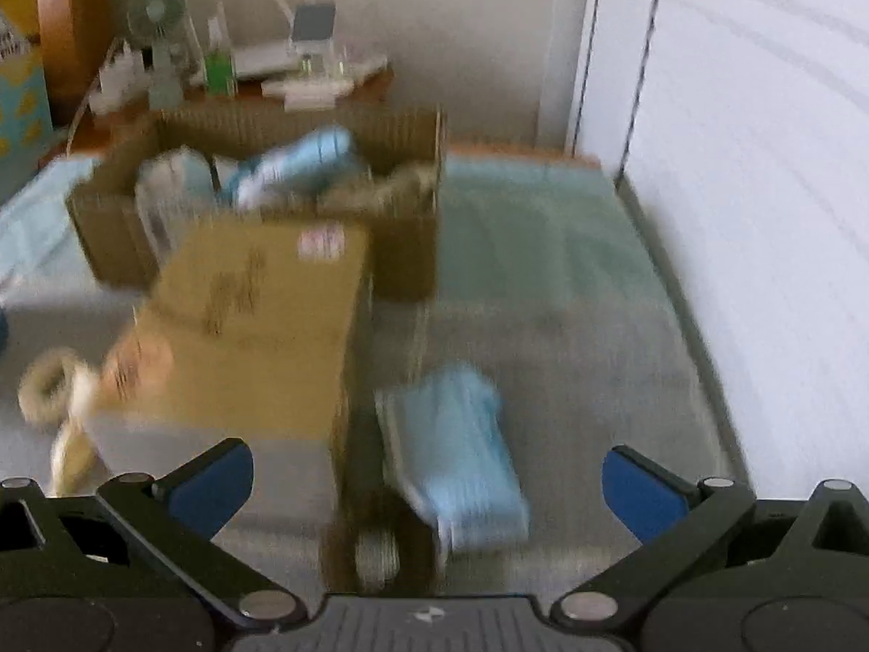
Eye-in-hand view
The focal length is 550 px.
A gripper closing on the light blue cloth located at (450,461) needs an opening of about 46 millimetres.
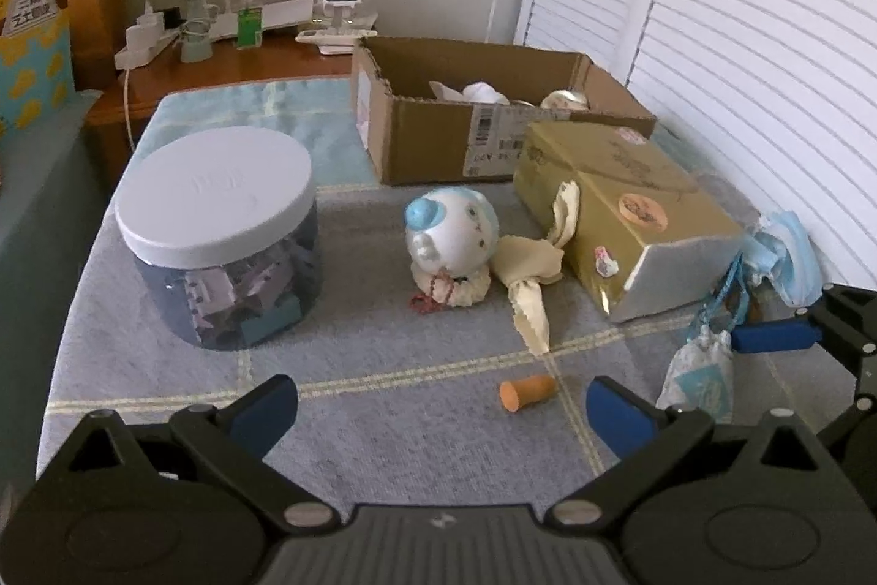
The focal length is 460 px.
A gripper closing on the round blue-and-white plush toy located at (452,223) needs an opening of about 43 millimetres.
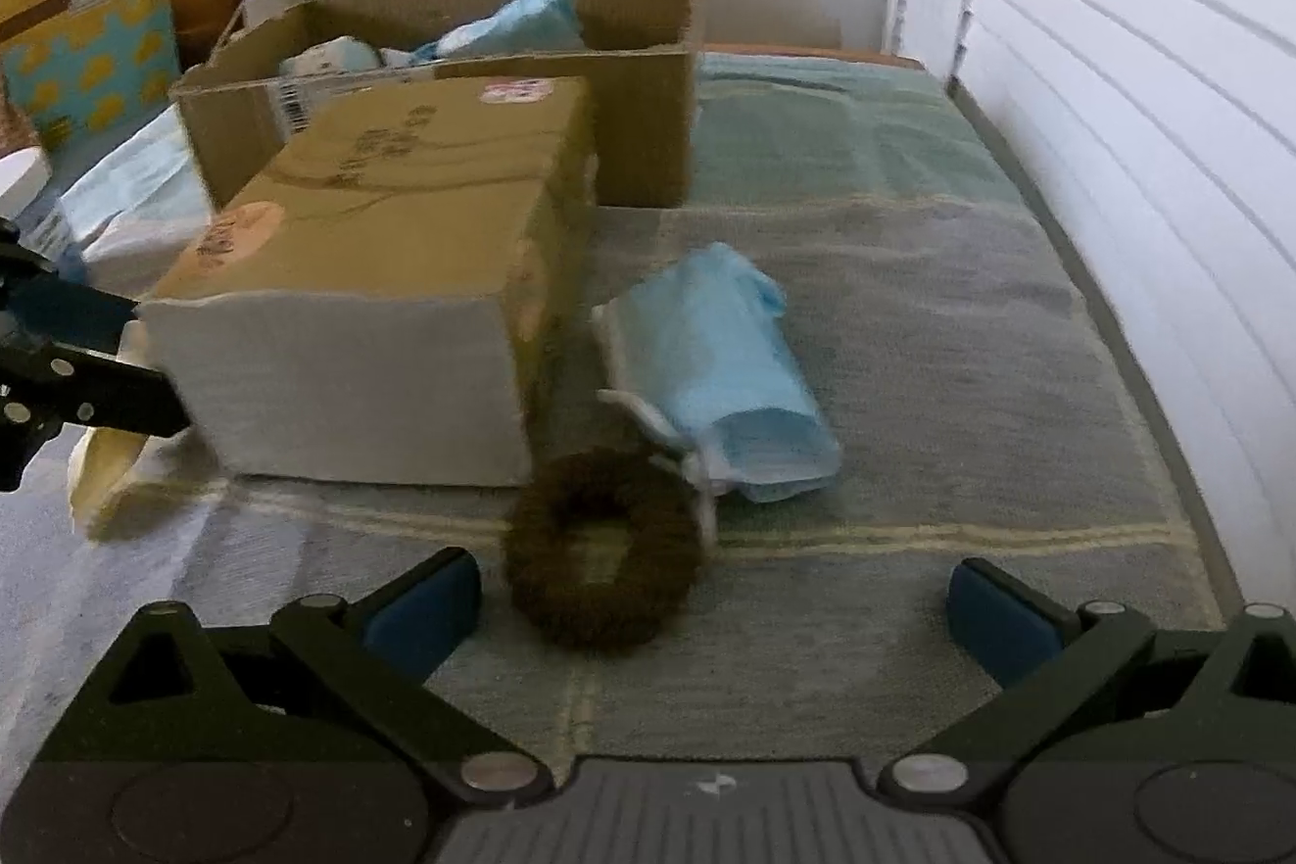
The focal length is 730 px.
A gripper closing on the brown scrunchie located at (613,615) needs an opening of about 41 millimetres.
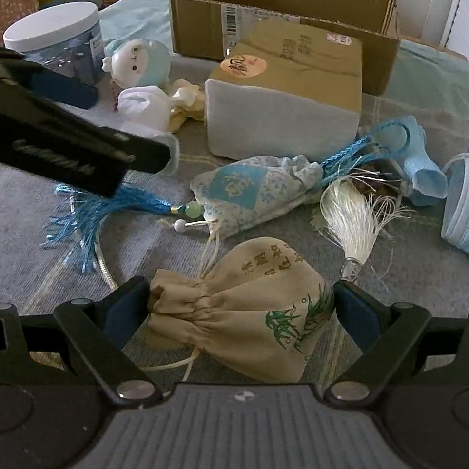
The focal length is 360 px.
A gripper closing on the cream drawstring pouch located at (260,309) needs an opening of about 66 millimetres.
